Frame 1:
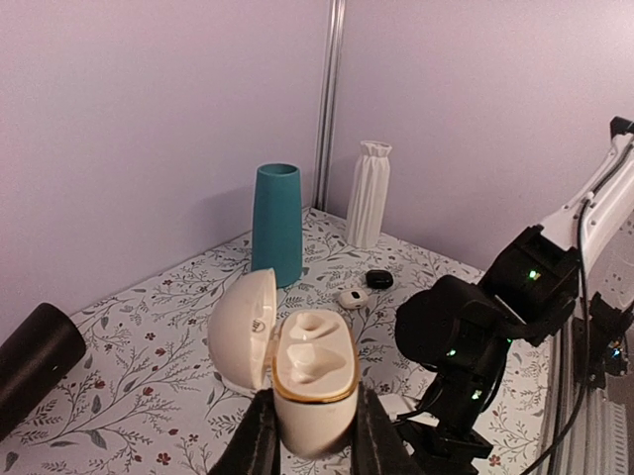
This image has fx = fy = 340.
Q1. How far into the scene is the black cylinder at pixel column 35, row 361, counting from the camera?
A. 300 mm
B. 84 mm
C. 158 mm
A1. A

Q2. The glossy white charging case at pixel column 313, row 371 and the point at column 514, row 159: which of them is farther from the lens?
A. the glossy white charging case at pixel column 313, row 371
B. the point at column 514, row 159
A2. B

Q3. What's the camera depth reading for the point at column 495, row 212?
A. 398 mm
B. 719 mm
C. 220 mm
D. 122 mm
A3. B

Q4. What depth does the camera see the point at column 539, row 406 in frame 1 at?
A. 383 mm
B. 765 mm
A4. A

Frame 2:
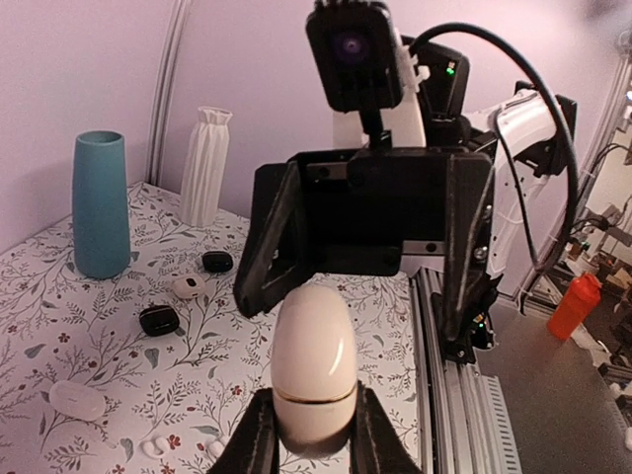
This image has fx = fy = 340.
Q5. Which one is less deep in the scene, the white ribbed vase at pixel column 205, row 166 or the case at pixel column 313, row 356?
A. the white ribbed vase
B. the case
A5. B

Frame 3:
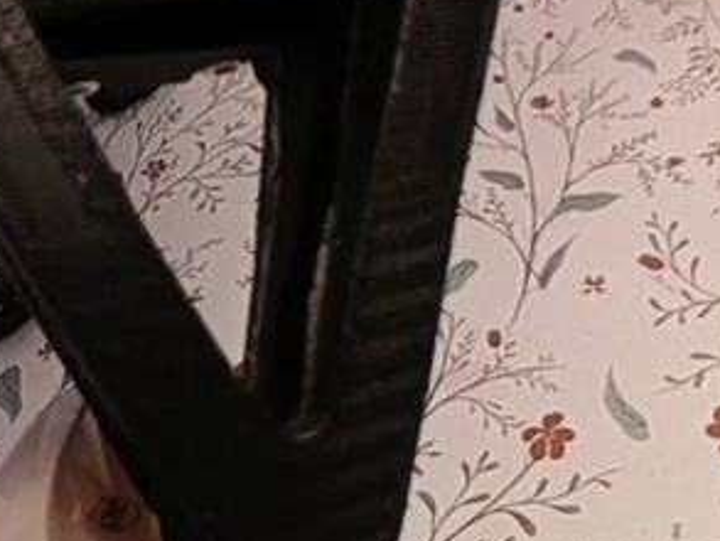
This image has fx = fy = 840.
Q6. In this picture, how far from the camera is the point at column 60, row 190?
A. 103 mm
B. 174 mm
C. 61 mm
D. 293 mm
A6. C

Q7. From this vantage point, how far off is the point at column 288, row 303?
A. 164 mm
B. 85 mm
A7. B

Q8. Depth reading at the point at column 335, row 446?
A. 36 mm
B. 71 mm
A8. B

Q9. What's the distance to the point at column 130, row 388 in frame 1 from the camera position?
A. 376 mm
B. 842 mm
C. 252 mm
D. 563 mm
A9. A

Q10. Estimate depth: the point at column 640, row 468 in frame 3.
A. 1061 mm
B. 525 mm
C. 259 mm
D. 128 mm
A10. C

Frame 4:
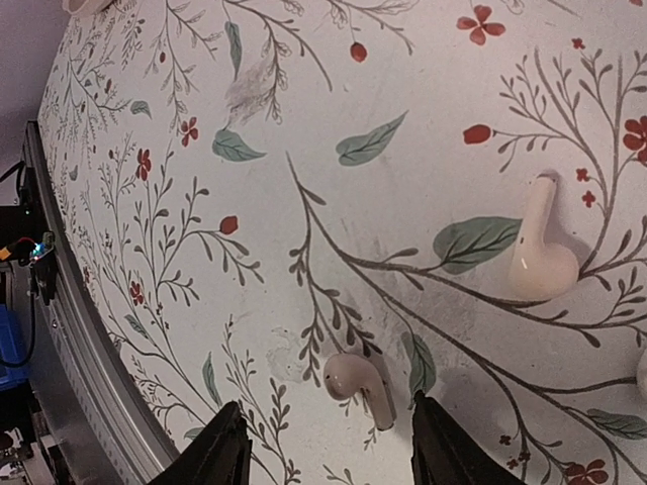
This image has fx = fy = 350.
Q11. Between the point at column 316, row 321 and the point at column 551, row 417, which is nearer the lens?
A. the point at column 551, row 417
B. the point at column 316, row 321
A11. A

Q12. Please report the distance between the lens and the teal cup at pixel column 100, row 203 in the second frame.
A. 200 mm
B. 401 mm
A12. B

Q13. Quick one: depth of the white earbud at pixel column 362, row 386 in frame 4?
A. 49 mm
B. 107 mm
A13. B

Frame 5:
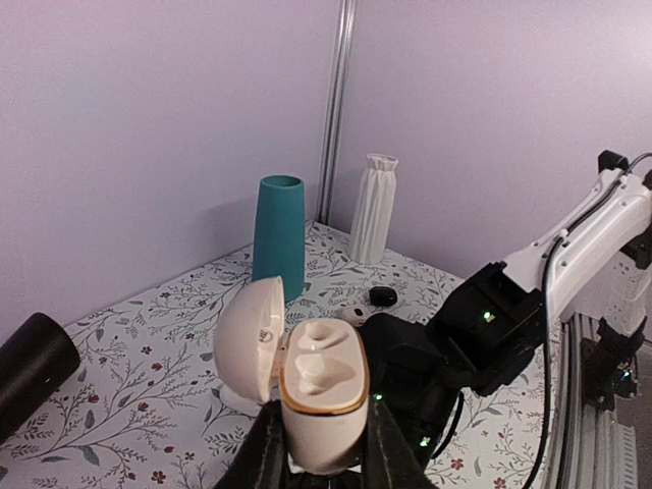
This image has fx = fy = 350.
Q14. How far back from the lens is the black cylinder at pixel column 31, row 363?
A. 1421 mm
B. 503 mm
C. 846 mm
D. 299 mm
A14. D

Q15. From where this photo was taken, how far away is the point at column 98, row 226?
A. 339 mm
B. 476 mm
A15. B

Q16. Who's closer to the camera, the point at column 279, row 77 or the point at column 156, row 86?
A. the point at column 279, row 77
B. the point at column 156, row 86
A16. B

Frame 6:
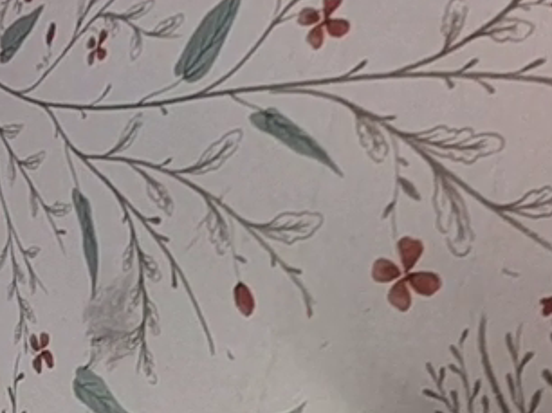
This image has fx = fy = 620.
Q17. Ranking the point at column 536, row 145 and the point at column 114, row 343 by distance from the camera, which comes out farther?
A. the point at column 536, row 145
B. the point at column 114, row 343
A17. B

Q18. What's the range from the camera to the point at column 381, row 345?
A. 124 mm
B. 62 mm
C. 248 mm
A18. A

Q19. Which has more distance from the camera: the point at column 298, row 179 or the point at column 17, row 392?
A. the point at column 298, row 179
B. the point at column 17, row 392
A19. B

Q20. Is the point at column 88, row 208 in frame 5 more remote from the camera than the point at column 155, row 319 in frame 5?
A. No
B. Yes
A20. A

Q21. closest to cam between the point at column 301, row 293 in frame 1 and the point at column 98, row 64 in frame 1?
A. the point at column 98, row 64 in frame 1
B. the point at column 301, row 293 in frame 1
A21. A

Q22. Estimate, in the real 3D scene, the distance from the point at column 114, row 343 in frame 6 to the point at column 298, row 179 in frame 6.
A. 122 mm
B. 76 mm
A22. B

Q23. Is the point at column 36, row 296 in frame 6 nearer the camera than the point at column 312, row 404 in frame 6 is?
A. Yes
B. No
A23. B

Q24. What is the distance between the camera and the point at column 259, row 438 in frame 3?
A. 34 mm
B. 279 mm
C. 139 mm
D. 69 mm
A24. D

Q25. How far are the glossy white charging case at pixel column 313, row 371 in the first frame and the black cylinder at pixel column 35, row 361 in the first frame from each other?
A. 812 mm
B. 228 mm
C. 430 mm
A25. C

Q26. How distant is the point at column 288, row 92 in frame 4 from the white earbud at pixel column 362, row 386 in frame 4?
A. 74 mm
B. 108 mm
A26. B

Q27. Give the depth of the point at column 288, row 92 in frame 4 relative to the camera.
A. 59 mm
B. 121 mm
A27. B

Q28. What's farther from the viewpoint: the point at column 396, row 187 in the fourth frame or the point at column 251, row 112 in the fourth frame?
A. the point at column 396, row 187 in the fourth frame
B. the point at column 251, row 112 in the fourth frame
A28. B

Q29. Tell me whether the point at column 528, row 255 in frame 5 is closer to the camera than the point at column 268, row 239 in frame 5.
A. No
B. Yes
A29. B

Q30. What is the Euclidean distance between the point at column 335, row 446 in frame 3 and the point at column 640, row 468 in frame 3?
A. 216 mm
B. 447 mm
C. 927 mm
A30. A

